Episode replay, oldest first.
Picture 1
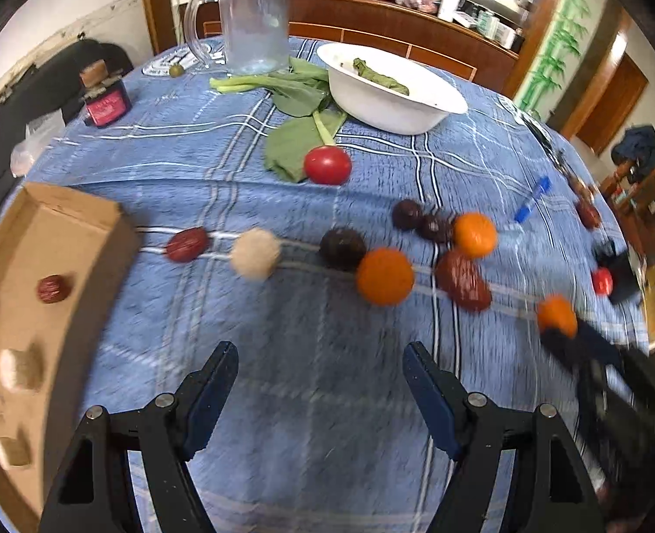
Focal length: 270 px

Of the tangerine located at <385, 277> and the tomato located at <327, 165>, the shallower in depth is the tangerine.
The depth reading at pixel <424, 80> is 0.233 metres.
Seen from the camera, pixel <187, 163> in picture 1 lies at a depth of 0.172 metres.
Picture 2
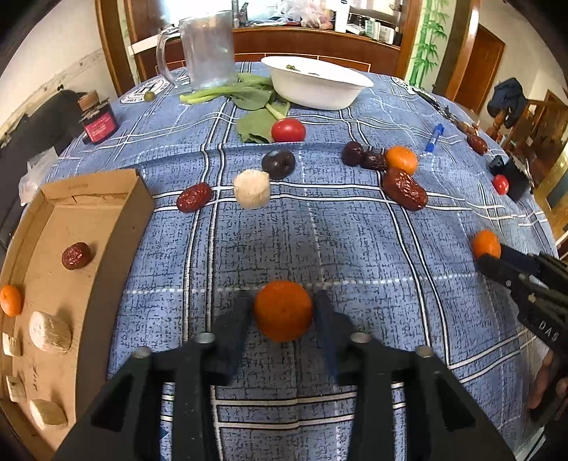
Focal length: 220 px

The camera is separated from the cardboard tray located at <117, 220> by 0.110 metres.
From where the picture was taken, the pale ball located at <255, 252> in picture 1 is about 0.140 metres away.
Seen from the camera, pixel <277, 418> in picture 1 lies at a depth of 0.118 metres.
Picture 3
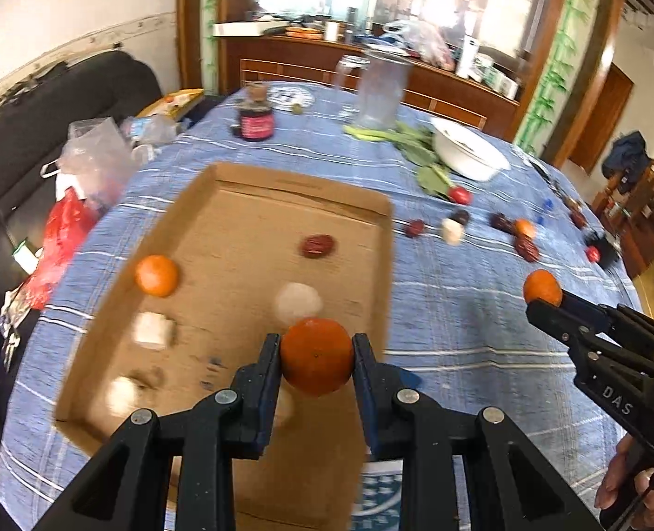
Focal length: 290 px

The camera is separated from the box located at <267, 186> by 0.298 metres.
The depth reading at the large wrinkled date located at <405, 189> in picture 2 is 0.157 metres.
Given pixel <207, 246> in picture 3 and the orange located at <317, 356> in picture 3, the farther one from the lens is pixel <207, 246> in picture 3.
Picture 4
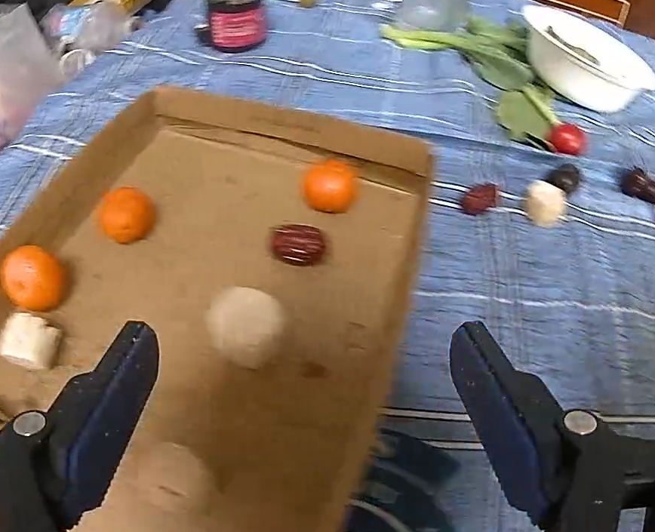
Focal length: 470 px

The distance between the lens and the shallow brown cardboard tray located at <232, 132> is 0.304 metres.
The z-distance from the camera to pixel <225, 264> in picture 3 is 0.248 metres.
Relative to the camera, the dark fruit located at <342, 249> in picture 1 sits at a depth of 0.147 metres.
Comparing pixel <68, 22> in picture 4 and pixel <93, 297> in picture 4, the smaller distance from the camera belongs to pixel <93, 297> in picture 4.
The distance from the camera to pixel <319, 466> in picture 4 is 0.192 metres.
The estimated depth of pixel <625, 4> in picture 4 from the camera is 0.725 metres.
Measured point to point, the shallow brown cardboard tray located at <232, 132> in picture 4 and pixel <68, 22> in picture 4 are 0.790 metres apart.
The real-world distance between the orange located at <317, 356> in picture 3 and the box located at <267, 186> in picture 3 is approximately 0.238 metres.
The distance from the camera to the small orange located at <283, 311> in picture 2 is 0.102 metres.
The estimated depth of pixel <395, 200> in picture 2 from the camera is 0.167 metres.
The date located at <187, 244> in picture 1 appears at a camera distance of 0.144 metres.
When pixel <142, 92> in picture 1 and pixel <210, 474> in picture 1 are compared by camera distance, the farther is pixel <142, 92> in picture 1.
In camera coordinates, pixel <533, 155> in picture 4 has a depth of 0.316 metres.
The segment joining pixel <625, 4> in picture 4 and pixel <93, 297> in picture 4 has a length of 1.077 metres.
